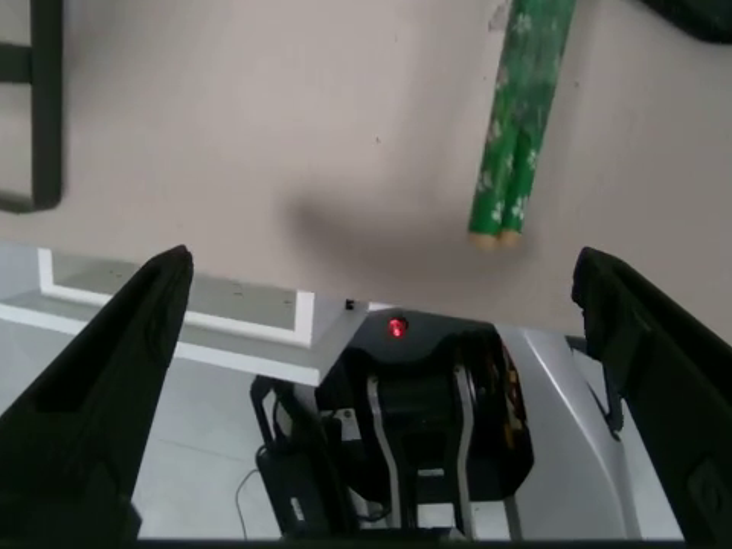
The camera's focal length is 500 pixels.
The picture puts pixel (x=223, y=32) at a depth of 6.2 inches.
The picture puts pixel (x=401, y=349) at a depth of 30.6 inches.
The picture puts pixel (x=63, y=180) at a depth of 7.2 inches.
The picture puts pixel (x=382, y=202) at a depth of 6.3 inches.
The picture puts pixel (x=391, y=502) at a depth of 32.6 inches.
The picture puts pixel (x=145, y=206) at a depth of 7.0 inches.
